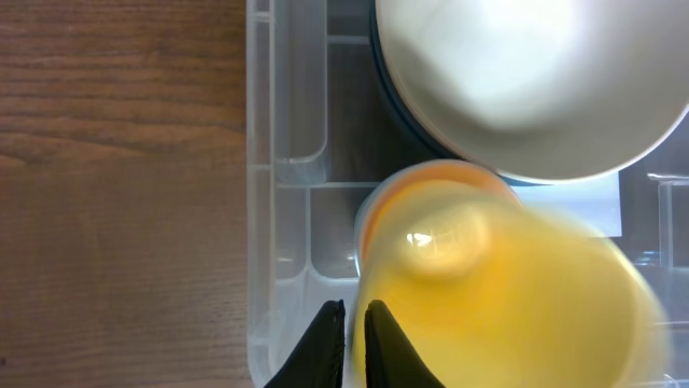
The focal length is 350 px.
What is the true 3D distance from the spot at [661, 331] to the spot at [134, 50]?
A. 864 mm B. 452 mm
B
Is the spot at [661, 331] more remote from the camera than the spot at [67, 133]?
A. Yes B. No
A
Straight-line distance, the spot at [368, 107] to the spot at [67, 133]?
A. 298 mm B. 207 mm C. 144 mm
B
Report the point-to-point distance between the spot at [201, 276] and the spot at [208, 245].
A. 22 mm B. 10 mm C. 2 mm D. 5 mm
A
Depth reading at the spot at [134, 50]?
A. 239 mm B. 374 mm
A
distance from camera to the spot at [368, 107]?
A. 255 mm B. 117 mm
A
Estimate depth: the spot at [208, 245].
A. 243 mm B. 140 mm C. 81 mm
A
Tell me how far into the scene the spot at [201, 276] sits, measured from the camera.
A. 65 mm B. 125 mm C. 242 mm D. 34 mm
C
